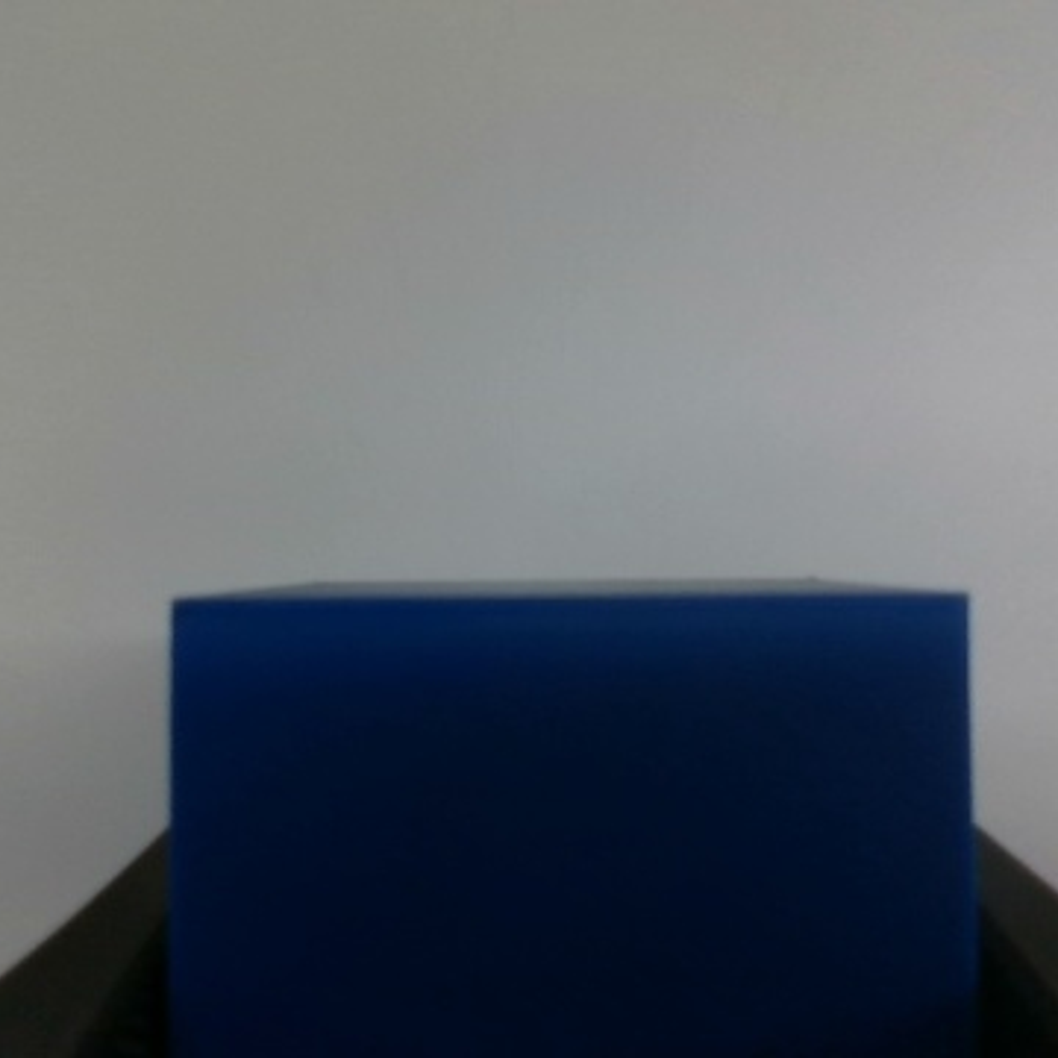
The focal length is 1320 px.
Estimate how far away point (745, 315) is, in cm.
18.3
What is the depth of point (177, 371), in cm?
17.9
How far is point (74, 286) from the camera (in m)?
0.178
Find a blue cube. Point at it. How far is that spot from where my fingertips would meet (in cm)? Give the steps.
Where the fingertips would meet: at (578, 893), depth ≈ 11.9 cm
Blue cube: at (574, 809), depth ≈ 8.5 cm
Forward = object depth − fingertip depth = 8.5 − 11.9 = -3.4 cm
Right of the fingertips ≈ -0.2 cm
Down from the fingertips ≈ -1.4 cm
Total distance = √(forward² + right² + down²) = √((-3.4)² + (-0.2)² + (-1.4)²) = 3.7 cm
